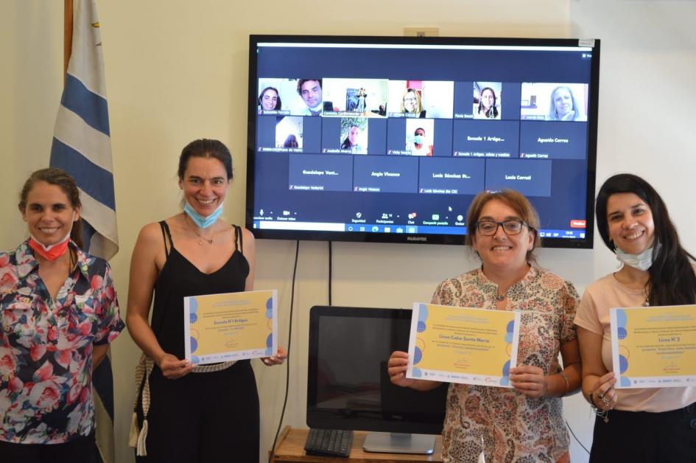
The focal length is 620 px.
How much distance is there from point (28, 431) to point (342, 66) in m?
2.02

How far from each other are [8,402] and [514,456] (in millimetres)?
1635

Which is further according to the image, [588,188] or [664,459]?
[588,188]

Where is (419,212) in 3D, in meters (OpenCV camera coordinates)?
(0.34, -0.09, 3.00)

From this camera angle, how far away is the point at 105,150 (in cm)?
283

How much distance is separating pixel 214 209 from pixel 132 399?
1.34 metres

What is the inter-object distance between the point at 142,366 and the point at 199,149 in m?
0.85

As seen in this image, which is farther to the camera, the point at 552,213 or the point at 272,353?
the point at 552,213

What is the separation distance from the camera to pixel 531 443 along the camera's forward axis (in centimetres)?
189

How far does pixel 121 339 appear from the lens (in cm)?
317

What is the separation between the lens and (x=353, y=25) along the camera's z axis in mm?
3082

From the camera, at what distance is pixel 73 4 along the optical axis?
2.86m

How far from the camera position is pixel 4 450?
80.1 inches

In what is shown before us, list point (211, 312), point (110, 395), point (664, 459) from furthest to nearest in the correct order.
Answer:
point (110, 395) > point (211, 312) > point (664, 459)

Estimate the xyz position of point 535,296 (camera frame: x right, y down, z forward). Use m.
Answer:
(0.59, 0.20, 1.97)

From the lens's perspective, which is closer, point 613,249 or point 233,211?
point 613,249

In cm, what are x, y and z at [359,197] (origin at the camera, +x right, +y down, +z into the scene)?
(5, -16, 302)

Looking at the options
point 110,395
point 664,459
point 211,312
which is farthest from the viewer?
point 110,395

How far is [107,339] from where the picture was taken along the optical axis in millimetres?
2318

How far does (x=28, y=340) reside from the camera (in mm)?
2033

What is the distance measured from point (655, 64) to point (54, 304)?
286 cm

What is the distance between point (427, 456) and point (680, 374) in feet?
3.42

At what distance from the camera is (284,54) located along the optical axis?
9.89ft
